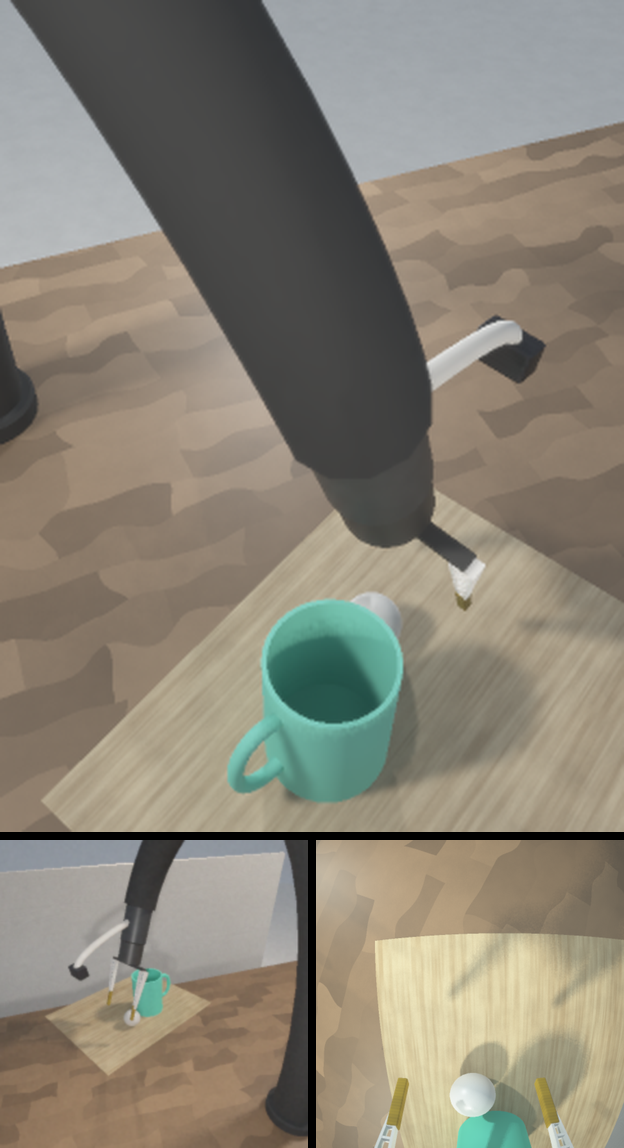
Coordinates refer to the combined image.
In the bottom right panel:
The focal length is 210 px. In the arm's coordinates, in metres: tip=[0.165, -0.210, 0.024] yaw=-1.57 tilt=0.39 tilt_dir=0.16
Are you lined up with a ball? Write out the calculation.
Ball: pixel (472, 1094)
Going straight down, the gripper lands at: (473, 1051)
Offset right in the image ≈ 0.001 m
Offset up in the image ≈ -0.025 m
Image right, in the arm's axes = (cos(yaw), sin(yaw)) = (cos(-1.57), sin(-1.57)) = (0.001, -1.000)
Image up, in the arm's axes = (-sin(yaw), cos(yaw)) = (1.000, 0.001)
Move = offset right × image right + offset up × image up = 0.001 × (0.001, -1.000) + (-0.025) × (1.000, 0.001) = (-0.025, -0.001) m
New position = tip + move = (0.165, -0.210) + (-0.025, -0.001) = (0.140, -0.211) m
Length of the move = √((-0.025)² + (-0.001)²) = 0.025 m
Lined up (within 0.02 m)? 0.025 ≥ 0.02, so no
